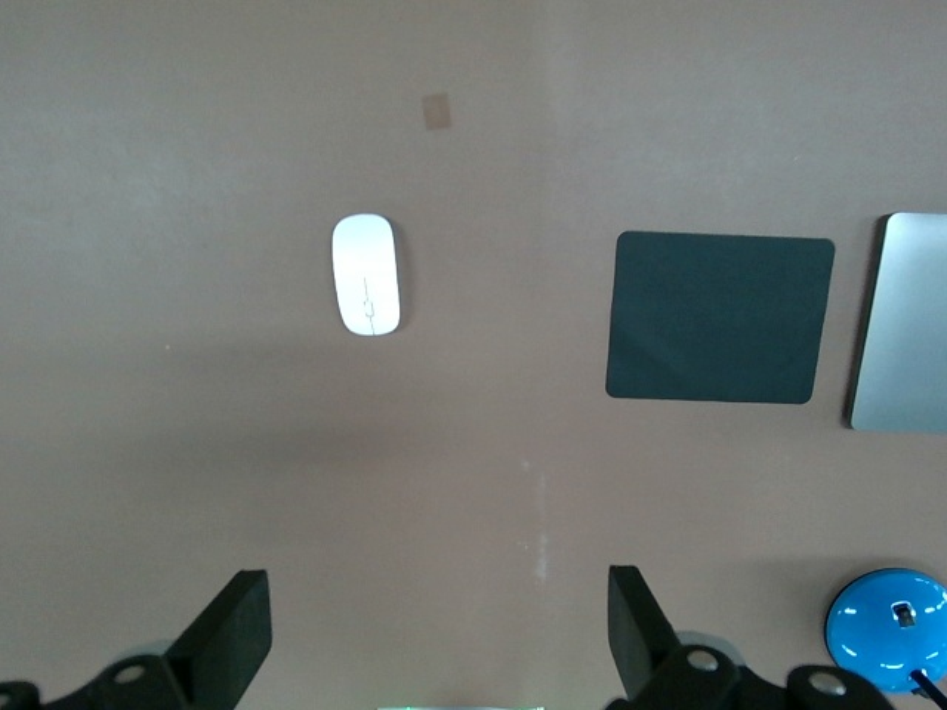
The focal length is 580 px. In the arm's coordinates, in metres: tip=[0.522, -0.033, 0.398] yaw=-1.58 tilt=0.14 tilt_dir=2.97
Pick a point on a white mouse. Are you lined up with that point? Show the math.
White mouse: pixel (363, 237)
Where the gripper would land: (476, 331)
Error right in the image ≈ -0.103 m
Error up in the image ≈ 0.092 m
Image right, in the arm's axes = (cos(yaw), sin(yaw)) = (cos(-1.58), sin(-1.58)) = (-0.009, -1.000)
Image up, in the arm's axes = (-sin(yaw), cos(yaw)) = (1.000, -0.009)
Move = error right × image right + error up × image up = -0.103 × (-0.009, -1.000) + 0.092 × (1.000, -0.009) = (0.093, 0.102) m
New position = tip + move = (0.522, -0.033) + (0.093, 0.102) = (0.615, 0.069) m
Length of the move = √(0.093² + 0.102²) = 0.138 m
Lined up (within 0.02 m)? 0.138 ≥ 0.02, so no
